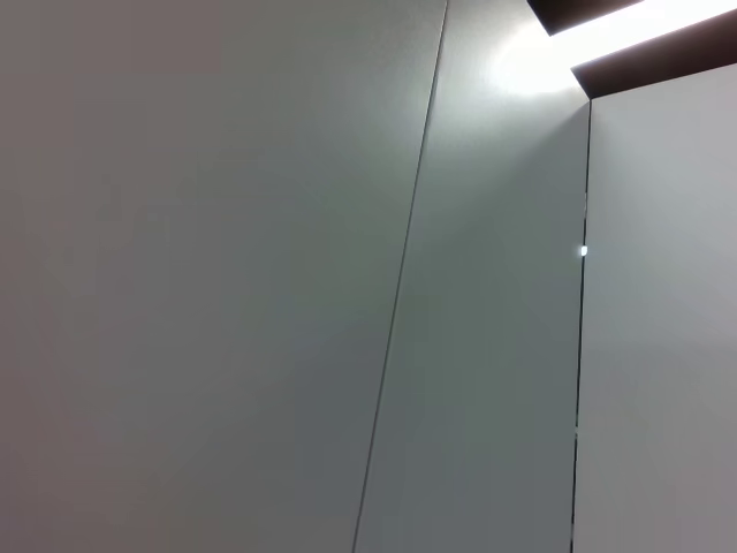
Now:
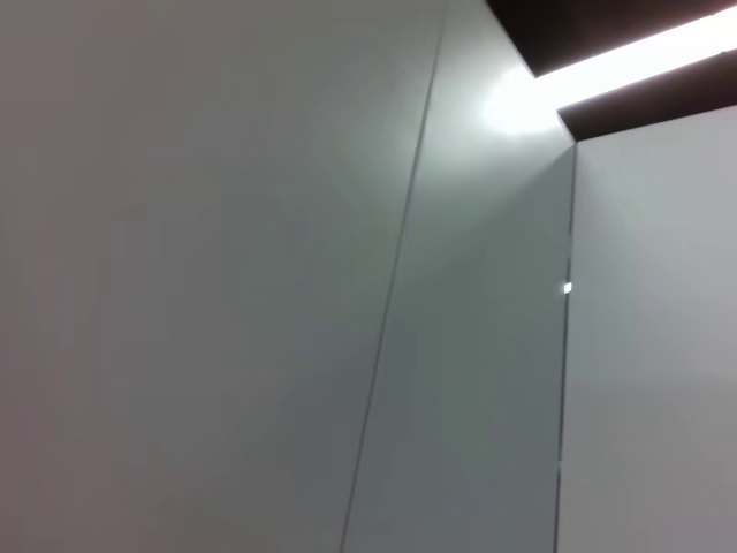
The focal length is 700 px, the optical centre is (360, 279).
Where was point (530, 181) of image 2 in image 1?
[545, 140]
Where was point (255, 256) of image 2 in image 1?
[264, 220]
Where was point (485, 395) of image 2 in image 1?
[499, 359]
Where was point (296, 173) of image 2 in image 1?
[305, 135]
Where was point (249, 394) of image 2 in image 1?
[261, 360]
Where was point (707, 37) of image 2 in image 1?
out of view
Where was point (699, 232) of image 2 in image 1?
[718, 190]
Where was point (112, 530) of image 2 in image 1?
[127, 496]
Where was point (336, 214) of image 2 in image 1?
[347, 177]
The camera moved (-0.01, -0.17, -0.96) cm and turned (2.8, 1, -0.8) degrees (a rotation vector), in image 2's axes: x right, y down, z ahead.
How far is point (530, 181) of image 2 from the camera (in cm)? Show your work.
Same point in image 1: (545, 140)
Lens distortion: small
Without the rotation = (545, 140) rotated by (-2.8, -1, 0.8) degrees = (532, 178)
Shift in y = 178 - 181 = -3 px, too small to triangulate
Depth ≈ 101.4 cm
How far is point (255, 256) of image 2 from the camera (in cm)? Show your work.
Same point in image 1: (264, 220)
Lens distortion: small
Without the rotation = (264, 220) rotated by (-2.8, -1, 0.8) degrees = (252, 253)
Shift in x = 252 - 255 = -3 px, too small to triangulate
Depth ≈ 52.7 cm
